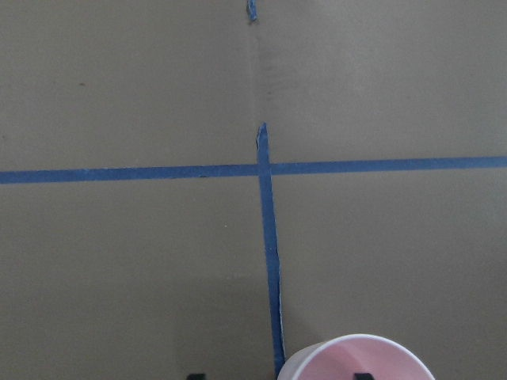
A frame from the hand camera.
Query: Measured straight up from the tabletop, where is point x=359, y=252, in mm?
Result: 0mm.
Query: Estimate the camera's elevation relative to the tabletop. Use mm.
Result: 268mm.
